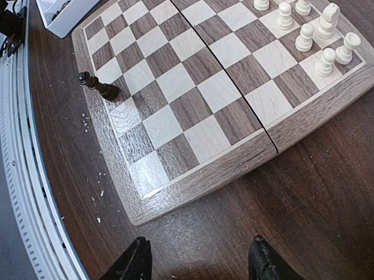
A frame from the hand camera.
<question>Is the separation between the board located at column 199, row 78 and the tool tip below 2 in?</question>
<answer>nope</answer>
